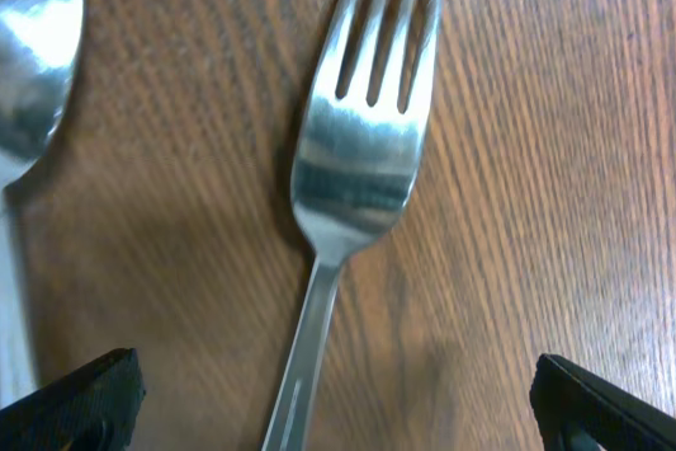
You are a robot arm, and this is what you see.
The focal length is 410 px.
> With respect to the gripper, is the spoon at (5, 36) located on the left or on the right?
Left.
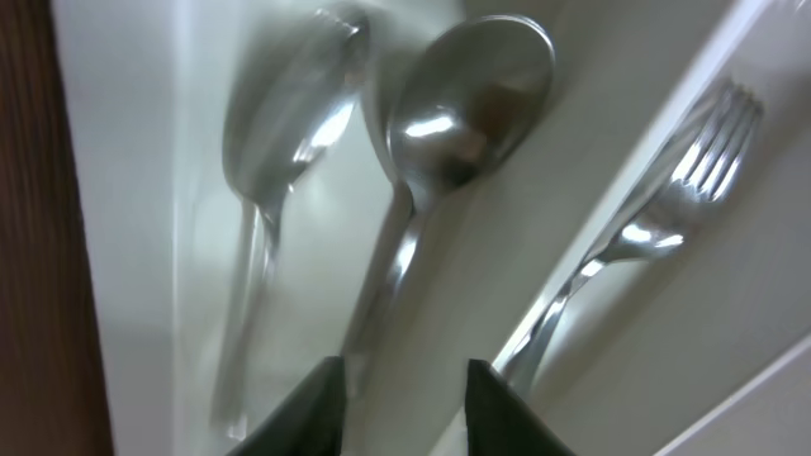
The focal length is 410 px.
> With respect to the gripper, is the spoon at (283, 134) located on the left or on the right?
Left.
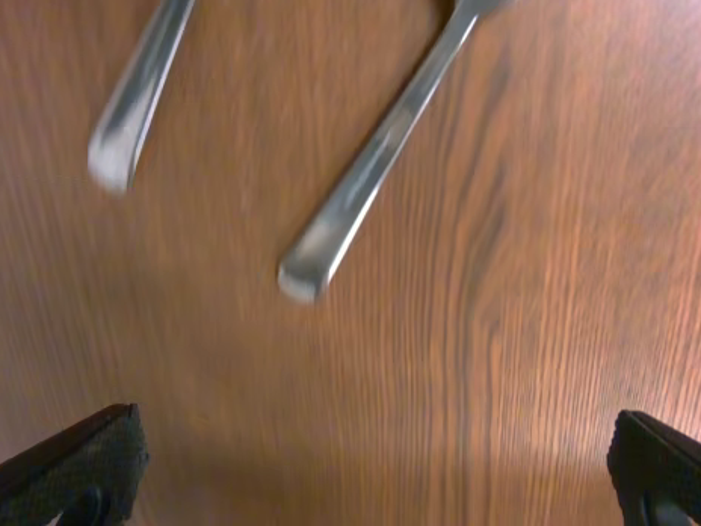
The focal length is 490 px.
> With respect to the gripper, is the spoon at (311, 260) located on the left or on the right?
Left.
